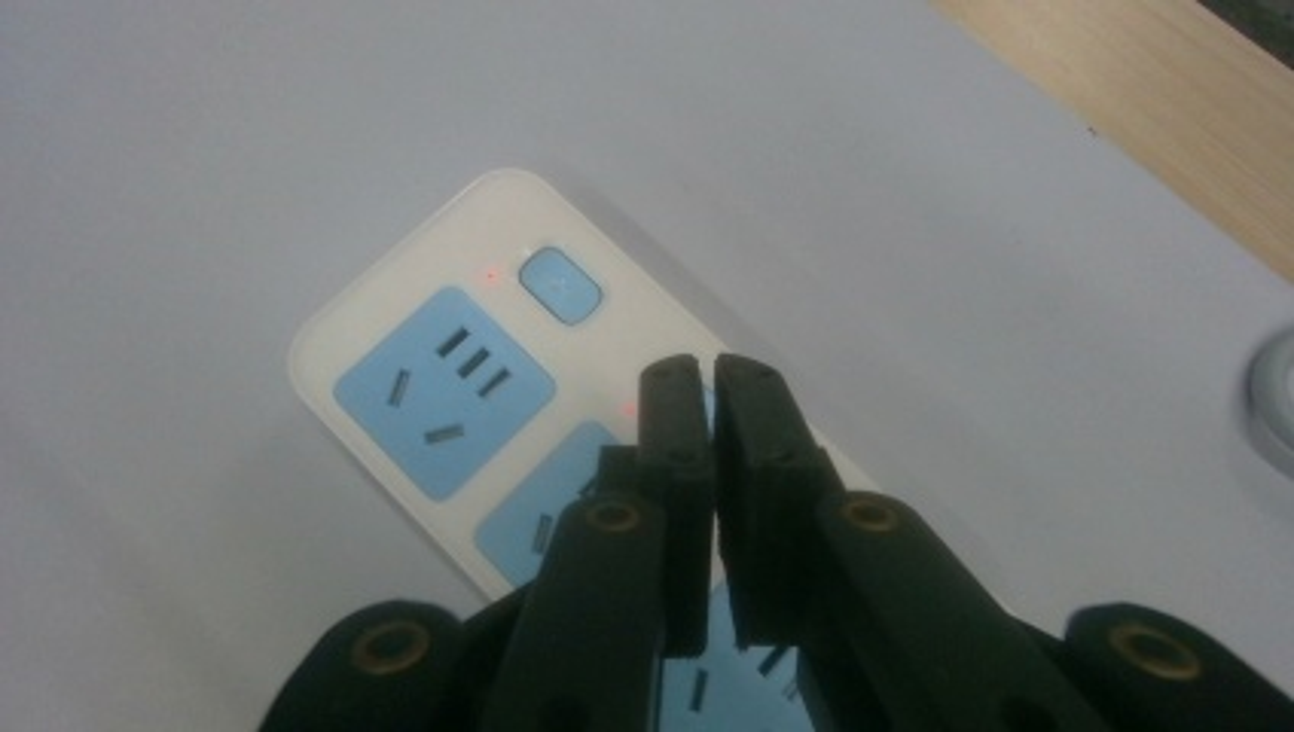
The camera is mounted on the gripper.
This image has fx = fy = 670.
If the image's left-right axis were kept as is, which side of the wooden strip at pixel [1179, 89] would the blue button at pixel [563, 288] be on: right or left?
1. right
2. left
2.

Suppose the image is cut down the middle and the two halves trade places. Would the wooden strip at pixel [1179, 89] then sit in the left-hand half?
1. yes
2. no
1.

